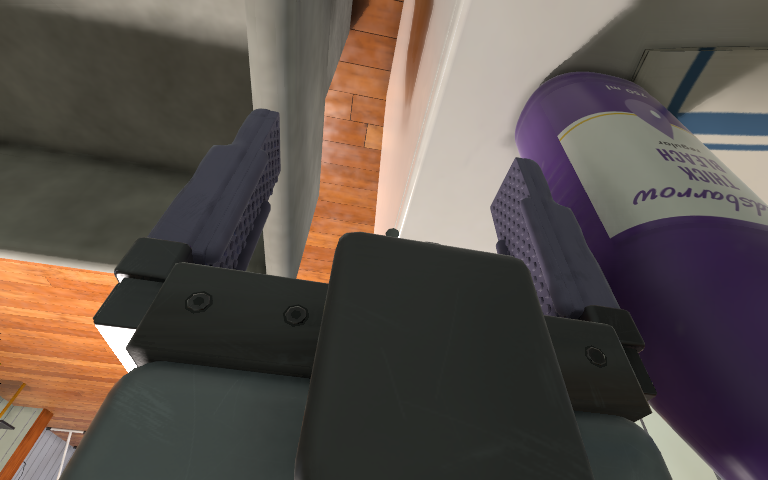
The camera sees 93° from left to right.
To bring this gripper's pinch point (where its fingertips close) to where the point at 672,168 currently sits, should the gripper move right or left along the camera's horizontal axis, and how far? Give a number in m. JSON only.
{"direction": "right", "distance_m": 0.118}

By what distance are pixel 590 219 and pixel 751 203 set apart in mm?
58

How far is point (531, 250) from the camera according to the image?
0.123m

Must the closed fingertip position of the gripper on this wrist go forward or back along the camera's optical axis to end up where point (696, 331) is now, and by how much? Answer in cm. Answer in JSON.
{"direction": "back", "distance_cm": 3.9}

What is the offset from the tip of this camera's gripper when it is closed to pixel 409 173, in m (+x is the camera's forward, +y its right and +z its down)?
(0.172, 0.018, -0.027)

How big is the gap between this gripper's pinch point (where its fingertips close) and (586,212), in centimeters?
8.8

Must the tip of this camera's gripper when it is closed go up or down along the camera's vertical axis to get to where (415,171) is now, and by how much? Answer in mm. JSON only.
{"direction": "up", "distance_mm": 24}

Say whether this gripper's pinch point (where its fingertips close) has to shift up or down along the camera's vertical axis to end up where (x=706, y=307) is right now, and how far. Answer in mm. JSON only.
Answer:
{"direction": "down", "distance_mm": 54}

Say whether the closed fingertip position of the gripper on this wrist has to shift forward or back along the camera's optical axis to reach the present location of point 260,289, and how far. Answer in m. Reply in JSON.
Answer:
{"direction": "back", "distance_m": 0.083}

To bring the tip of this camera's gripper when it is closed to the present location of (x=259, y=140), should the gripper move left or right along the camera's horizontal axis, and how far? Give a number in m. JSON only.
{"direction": "left", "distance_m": 0.047}

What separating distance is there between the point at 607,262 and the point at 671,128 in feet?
0.322

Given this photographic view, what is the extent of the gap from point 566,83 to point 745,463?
0.660ft

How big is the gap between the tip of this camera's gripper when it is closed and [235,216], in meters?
0.076

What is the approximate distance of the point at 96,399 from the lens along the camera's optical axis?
3.017 m

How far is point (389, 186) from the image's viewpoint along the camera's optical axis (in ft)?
1.657

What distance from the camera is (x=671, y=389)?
12.1cm

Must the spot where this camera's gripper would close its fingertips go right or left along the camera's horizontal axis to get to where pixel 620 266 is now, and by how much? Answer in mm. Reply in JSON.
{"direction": "right", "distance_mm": 84}

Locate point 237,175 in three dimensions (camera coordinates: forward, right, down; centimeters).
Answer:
(11.0, -4.4, -1.9)

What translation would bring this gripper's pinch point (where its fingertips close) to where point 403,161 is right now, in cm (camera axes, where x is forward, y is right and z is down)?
(22.9, 1.6, -5.0)

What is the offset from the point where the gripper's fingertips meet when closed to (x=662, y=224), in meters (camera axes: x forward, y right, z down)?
(-0.021, 0.098, 0.027)
